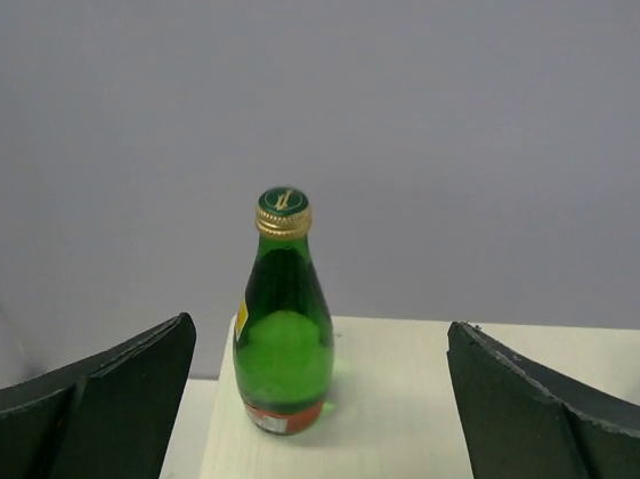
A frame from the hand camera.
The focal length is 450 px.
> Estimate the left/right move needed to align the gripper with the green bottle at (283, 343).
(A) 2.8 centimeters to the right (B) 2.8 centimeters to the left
B
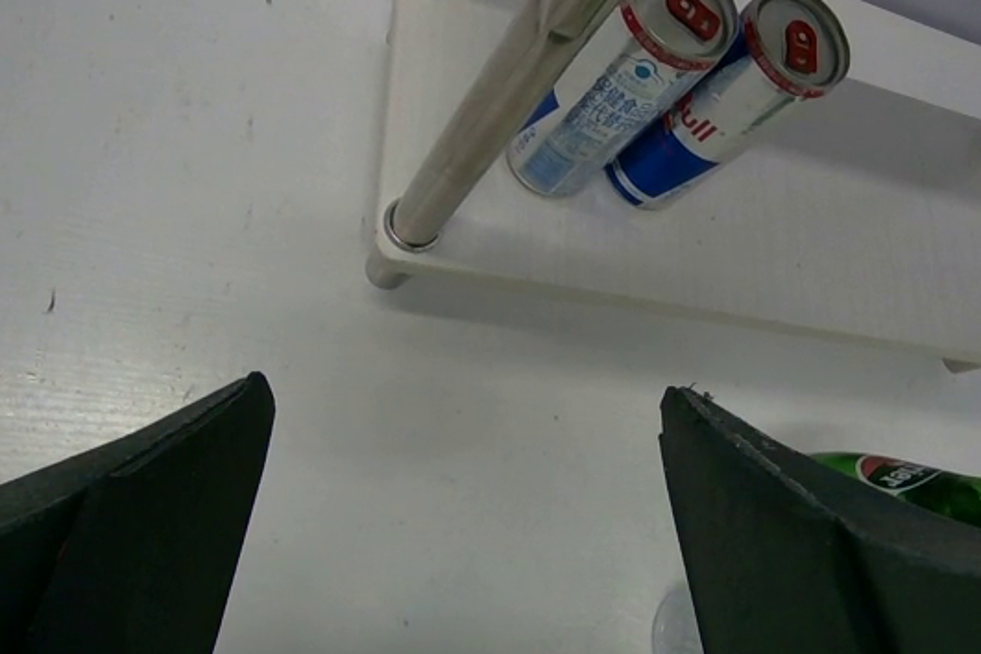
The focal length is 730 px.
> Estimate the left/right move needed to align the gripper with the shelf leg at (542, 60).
2.0 centimeters to the right
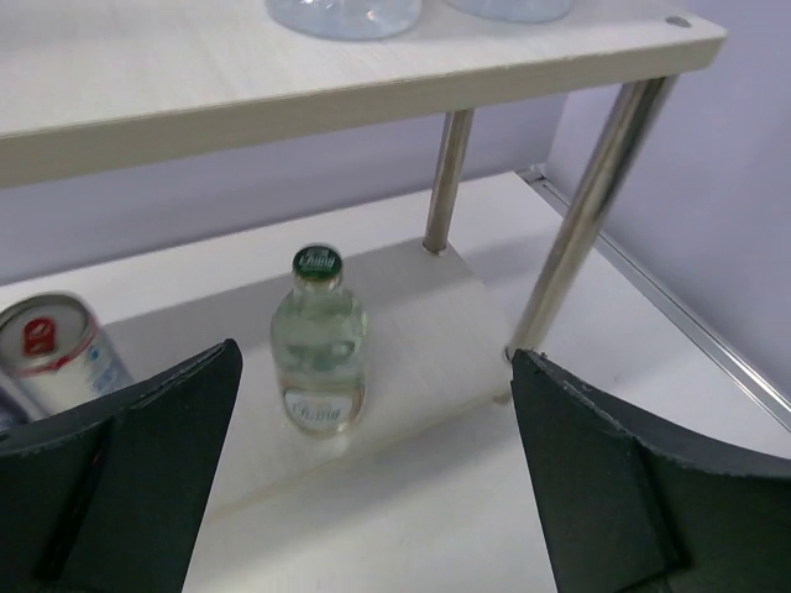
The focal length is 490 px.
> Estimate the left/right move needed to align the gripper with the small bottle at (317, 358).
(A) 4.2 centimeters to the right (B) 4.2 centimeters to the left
B
